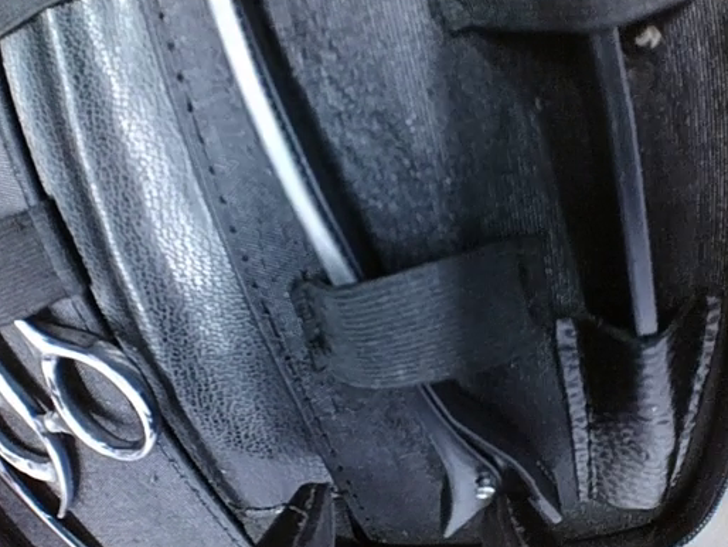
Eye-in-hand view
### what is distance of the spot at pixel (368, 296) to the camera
Roughly 2.7 in.

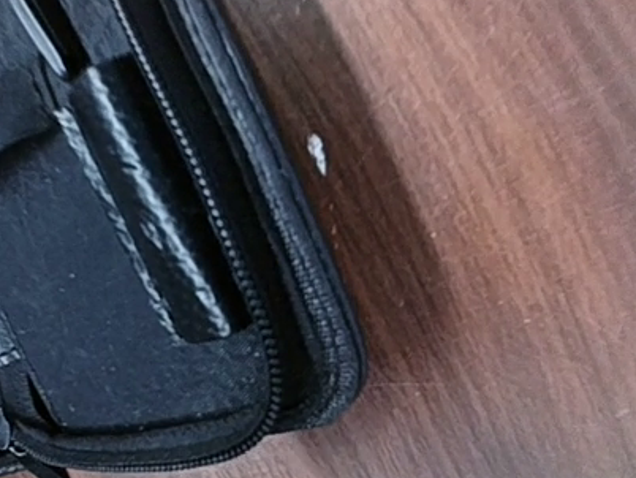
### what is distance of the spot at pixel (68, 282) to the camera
Roughly 4.5 in.

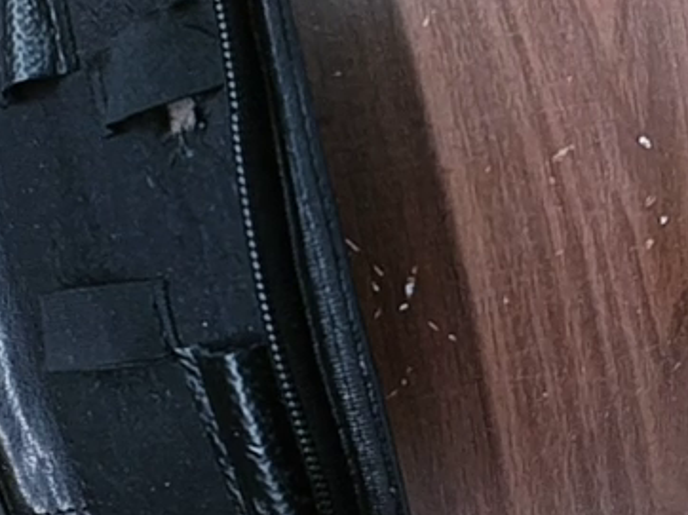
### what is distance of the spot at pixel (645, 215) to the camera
Roughly 6.3 in.

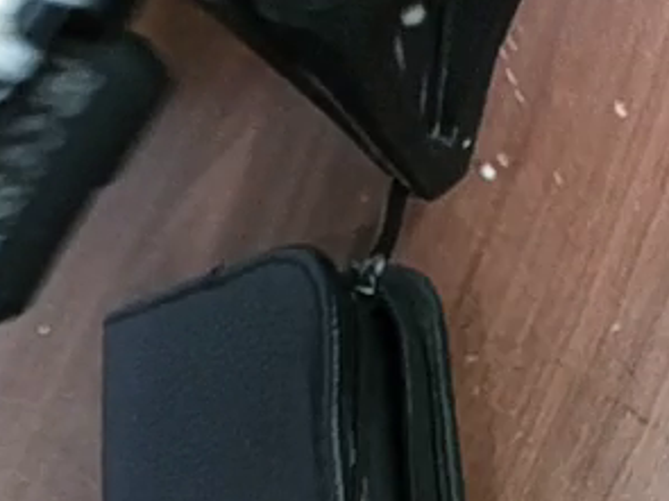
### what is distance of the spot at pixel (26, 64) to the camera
Roughly 3.4 in.

